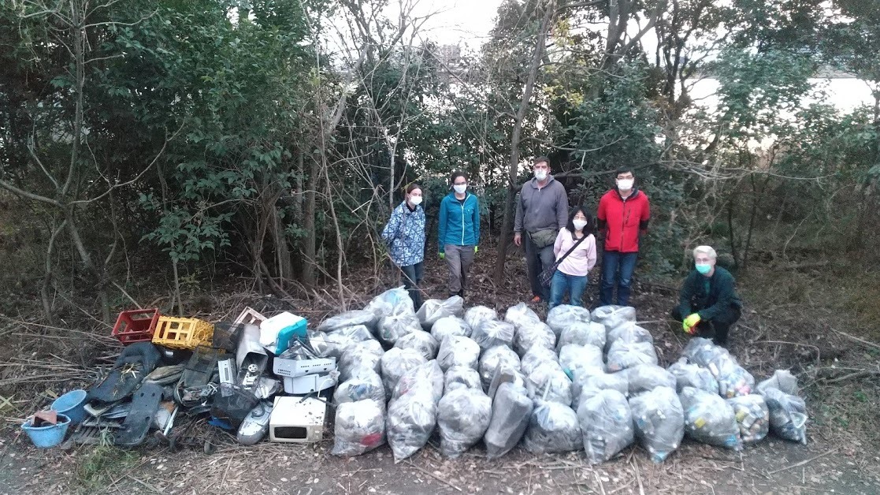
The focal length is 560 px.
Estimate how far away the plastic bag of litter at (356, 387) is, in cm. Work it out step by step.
Endpoints: (333, 395), (384, 389)
Physical span ≈ 35.0 cm
Span in pixels = sqrt((384 - 333)^2 + (395 - 389)^2) = 51 px
Depth = focal length * physical span / span in pixels = 560 * 35.0 / 51 = 384.3 cm
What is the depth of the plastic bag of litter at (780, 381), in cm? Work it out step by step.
Endpoints: (755, 387), (799, 389)
Physical span ≈ 30.4 cm
Span in pixels = sqrt((799 - 755)^2 + (389 - 387)^2) = 44 px
Depth = focal length * physical span / span in pixels = 560 * 30.4 / 44 = 386.9 cm
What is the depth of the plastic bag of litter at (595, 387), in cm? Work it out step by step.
Endpoints: (573, 394), (627, 379)
Physical span ≈ 37.1 cm
Span in pixels = sqrt((627 - 573)^2 + (394 - 379)^2) = 56 px
Depth = focal length * physical span / span in pixels = 560 * 37.1 / 56 = 371.0 cm
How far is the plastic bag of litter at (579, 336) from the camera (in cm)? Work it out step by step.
Endpoints: (559, 335), (606, 336)
Physical span ≈ 36.9 cm
Span in pixels = sqrt((606 - 559)^2 + (336 - 335)^2) = 47 px
Depth = focal length * physical span / span in pixels = 560 * 36.9 / 47 = 439.7 cm
